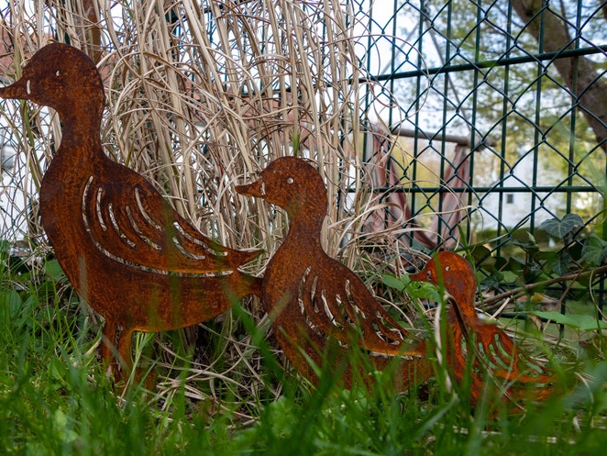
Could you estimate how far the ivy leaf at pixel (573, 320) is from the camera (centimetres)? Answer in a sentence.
The camera is separated from the ivy leaf at pixel (573, 320) by 118.2 cm.
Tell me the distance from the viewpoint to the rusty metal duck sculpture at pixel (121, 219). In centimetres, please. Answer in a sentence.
From the look of it, the rusty metal duck sculpture at pixel (121, 219) is 100.9 cm from the camera.
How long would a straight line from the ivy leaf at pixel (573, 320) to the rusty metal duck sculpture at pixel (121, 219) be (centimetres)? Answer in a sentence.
Measured point to point, the ivy leaf at pixel (573, 320) and the rusty metal duck sculpture at pixel (121, 219) are 62.9 cm apart.
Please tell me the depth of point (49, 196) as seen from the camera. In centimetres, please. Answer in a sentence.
The photo places point (49, 196) at a depth of 101.2 cm.
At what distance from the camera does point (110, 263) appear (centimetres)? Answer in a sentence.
The z-distance from the camera to point (110, 263) is 101.1 cm.
